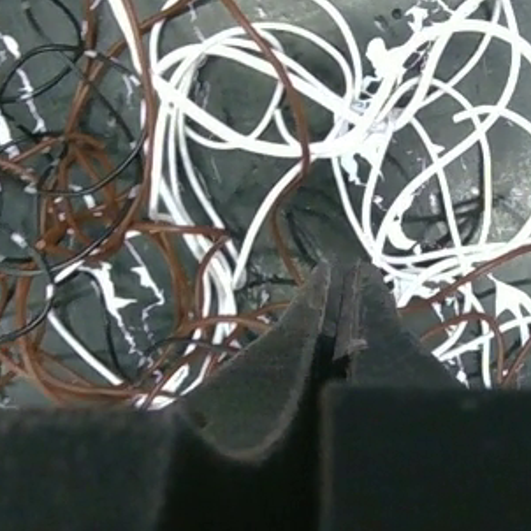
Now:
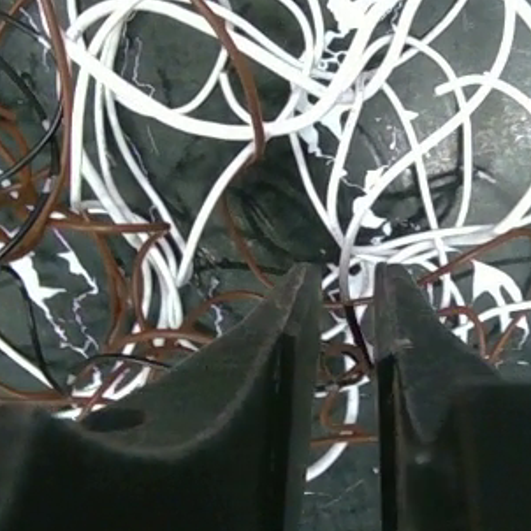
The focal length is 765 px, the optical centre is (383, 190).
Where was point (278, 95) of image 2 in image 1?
[323, 130]
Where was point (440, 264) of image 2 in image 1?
[460, 278]
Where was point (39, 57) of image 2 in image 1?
[125, 97]
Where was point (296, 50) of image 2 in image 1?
[339, 90]
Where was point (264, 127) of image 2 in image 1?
[310, 147]
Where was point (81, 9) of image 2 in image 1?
[161, 56]
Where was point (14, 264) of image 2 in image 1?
[96, 272]
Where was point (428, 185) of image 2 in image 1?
[453, 210]
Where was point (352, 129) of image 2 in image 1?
[383, 154]
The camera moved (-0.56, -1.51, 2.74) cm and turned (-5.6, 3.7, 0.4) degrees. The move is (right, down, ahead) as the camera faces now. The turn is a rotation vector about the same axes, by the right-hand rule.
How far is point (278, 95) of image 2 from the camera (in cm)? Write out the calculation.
Same point in image 1: (323, 130)
Lens distortion: small
Without the rotation = (323, 130) rotated by (5.6, -3.7, -0.4) degrees = (271, 54)
Disparity in y = 54 − 95 = -41 px
Pixels from centre = 54 − 190 = -136 px
Depth = (focal length × move down − pixels from centre × move ahead) / disparity = (765 × (-1.51) − (-136) × 2.74) / (-41) = (-1155.15 − (-372.64)) / (-41) = -782.51 / (-41) = 19.1 cm
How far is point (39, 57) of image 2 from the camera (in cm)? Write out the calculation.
Same point in image 1: (125, 97)
Lens distortion: small
Without the rotation = (125, 97) rotated by (5.6, -3.7, -0.4) degrees = (63, 19)
Disparity in y = 19 − 57 = -38 px
Pixels from centre = 19 − 190 = -171 px
Depth = (focal length × move down − pixels from centre × move ahead) / disparity = (765 × (-1.51) − (-171) × 2.74) / (-38) = (-1155.15 − (-468.54)) / (-38) = -686.61 / (-38) = 18.1 cm
